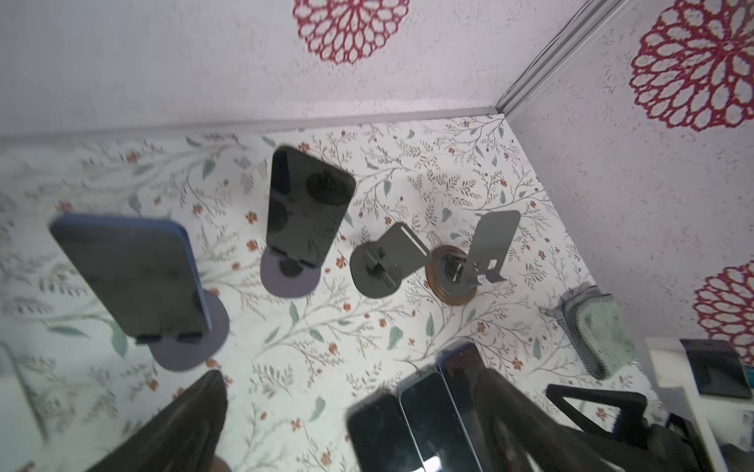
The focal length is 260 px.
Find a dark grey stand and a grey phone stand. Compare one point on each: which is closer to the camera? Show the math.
Dark grey stand: pixel (179, 356), depth ≈ 28.9 cm
Grey phone stand: pixel (386, 259), depth ≈ 34.2 cm
Comparison: 28.9 < 34.2
Closer: dark grey stand
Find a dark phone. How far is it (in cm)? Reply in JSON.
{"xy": [446, 451], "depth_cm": 32.4}
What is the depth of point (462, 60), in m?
0.497
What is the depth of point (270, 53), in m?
0.355
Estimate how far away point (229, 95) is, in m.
0.387
